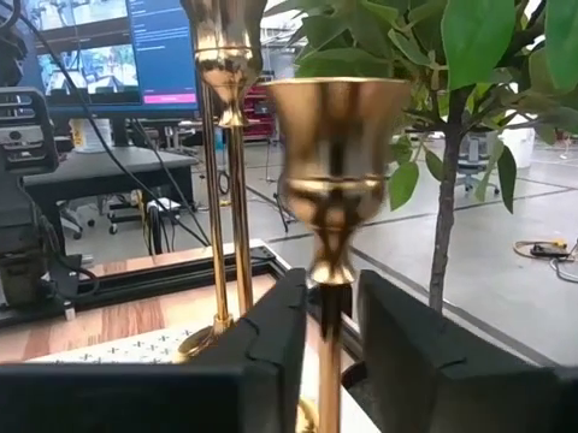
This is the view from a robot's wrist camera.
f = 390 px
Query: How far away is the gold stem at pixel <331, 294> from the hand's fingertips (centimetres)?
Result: 1.1
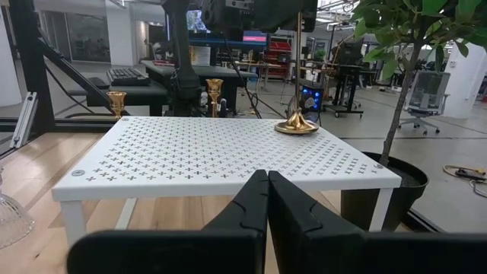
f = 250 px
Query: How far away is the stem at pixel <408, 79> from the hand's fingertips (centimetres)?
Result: 32.9
